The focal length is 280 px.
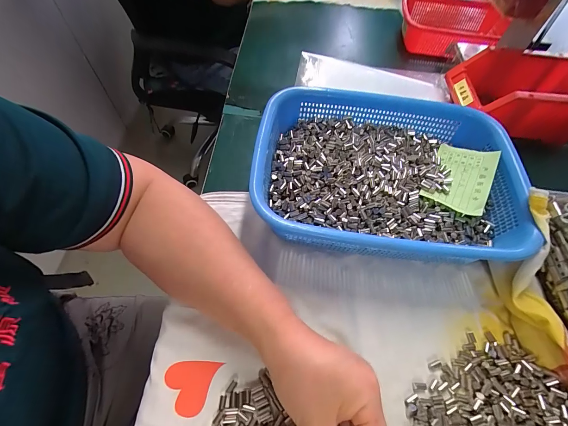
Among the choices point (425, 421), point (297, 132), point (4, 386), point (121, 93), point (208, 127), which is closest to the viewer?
point (4, 386)

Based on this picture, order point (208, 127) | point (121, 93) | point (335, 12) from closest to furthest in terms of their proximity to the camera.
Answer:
1. point (335, 12)
2. point (121, 93)
3. point (208, 127)

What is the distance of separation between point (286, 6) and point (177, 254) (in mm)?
618

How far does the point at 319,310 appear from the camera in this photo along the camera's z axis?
0.928ft

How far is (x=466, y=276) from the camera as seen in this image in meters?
0.308

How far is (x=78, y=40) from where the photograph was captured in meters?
1.021

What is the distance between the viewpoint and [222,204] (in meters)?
0.336

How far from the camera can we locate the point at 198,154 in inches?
49.19

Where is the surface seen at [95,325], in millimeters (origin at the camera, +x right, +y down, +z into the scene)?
(-260, 156, 392)

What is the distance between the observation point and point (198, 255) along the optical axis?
23.7 cm

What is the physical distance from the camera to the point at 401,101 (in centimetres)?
35.2

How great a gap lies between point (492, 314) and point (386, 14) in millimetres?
618

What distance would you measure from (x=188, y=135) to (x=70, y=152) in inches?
50.93

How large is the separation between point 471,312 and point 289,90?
32.0 cm

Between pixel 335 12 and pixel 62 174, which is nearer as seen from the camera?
pixel 62 174

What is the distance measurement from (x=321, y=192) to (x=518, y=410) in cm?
26.0

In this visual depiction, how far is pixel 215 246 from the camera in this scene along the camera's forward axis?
24.6 centimetres

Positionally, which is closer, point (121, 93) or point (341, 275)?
point (341, 275)

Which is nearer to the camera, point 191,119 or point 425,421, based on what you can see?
point 425,421

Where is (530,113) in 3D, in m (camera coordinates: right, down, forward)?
(0.330, -0.134, 0.375)

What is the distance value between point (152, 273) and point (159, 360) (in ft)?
0.259

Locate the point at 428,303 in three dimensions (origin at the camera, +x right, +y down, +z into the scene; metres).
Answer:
(0.151, 0.095, 0.293)

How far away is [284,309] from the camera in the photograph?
0.741ft
